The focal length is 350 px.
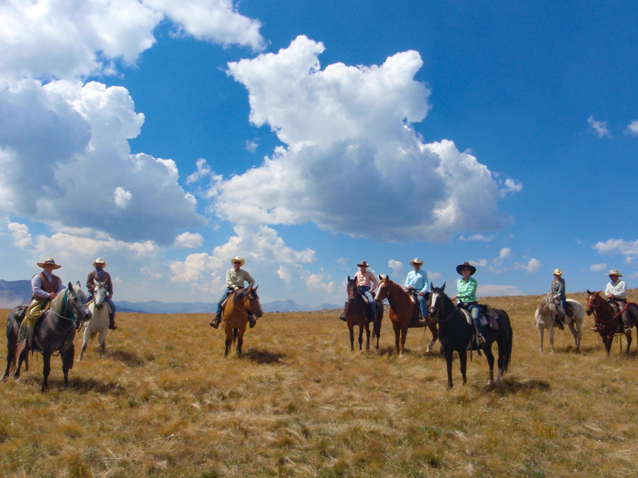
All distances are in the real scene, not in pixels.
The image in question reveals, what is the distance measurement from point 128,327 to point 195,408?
12.6m

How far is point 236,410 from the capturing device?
7.27 m

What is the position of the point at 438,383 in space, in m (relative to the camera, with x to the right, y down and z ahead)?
(3.18, 3.89, 9.34)

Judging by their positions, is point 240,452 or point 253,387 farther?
point 253,387

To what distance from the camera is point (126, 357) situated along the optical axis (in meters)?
11.6

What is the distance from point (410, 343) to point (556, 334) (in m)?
7.67

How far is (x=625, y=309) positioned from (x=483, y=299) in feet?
85.5

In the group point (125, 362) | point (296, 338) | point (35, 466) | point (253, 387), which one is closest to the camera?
point (35, 466)

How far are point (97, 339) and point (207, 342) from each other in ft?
16.4

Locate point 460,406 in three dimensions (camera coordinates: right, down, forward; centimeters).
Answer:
(310, 367, 763)

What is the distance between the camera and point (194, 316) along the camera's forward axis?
2724 centimetres

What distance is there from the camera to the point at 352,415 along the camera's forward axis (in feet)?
23.3

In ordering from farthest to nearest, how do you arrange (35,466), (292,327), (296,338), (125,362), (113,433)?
(292,327)
(296,338)
(125,362)
(113,433)
(35,466)

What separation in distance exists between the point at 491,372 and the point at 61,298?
1103 cm

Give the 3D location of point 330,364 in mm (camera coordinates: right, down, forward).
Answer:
(356, 4017, 11145)

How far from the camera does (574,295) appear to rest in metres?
30.8

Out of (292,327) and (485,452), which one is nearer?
(485,452)

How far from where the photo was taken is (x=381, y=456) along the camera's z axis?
5.53 meters

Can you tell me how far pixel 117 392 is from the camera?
26.8ft

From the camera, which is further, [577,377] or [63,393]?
[577,377]

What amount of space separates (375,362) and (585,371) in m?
6.35

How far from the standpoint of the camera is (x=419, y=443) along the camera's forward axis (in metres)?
6.00

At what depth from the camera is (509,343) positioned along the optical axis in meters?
9.86
